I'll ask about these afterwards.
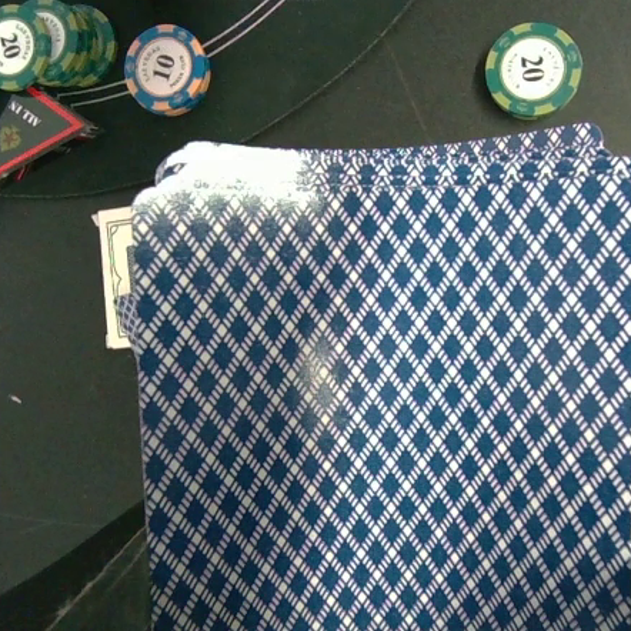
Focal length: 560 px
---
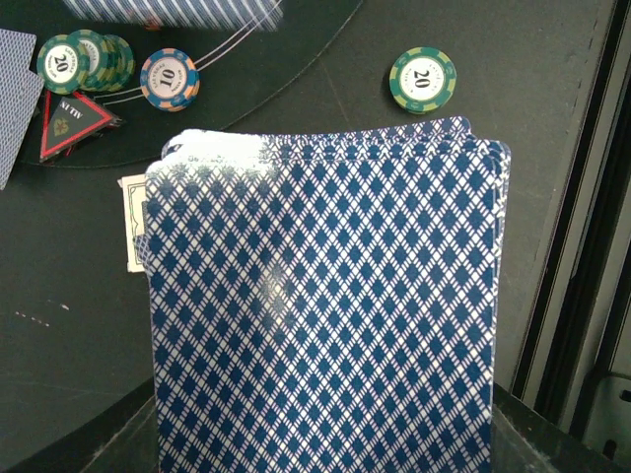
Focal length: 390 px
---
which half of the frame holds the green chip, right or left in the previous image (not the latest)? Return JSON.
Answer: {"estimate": "right"}
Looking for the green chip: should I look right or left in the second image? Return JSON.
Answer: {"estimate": "right"}
